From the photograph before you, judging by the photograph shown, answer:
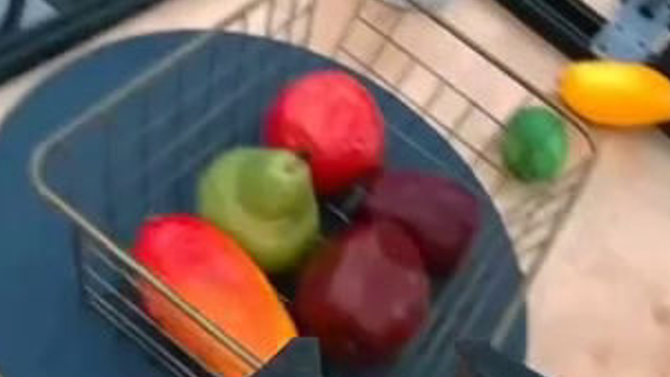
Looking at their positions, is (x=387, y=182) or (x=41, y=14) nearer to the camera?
(x=387, y=182)

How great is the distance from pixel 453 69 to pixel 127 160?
32.2 centimetres

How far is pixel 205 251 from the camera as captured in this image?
0.391 metres

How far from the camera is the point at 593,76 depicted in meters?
0.668

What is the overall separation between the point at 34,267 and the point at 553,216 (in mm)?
394

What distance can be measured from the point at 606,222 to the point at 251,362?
40.3 centimetres

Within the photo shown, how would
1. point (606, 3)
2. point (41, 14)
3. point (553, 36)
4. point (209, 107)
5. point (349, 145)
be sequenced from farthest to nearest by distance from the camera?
1. point (41, 14)
2. point (606, 3)
3. point (553, 36)
4. point (209, 107)
5. point (349, 145)

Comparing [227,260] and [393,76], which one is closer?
[227,260]

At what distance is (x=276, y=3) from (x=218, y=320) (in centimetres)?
34.2

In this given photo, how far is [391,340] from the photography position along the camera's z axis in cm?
40.1

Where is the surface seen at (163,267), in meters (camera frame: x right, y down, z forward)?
(-0.092, 0.042, 0.382)

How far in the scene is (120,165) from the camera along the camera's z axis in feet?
1.541

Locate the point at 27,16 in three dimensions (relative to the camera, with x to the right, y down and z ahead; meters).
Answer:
(-0.668, -0.372, 1.573)

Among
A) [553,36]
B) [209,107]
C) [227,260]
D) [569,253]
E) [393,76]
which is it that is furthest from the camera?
[553,36]

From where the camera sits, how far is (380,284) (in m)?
0.405

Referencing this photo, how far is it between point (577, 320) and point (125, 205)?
34.0 centimetres

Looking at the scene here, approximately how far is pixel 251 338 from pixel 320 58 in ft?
0.963

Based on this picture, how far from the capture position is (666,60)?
2.334 ft

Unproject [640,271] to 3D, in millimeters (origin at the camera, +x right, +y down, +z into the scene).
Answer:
(253, 69, 597)

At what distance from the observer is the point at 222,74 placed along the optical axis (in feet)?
1.802

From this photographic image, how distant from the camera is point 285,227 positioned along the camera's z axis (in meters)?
0.416

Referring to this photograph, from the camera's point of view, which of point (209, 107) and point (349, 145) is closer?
point (349, 145)

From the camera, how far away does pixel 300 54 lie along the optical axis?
0.594 metres
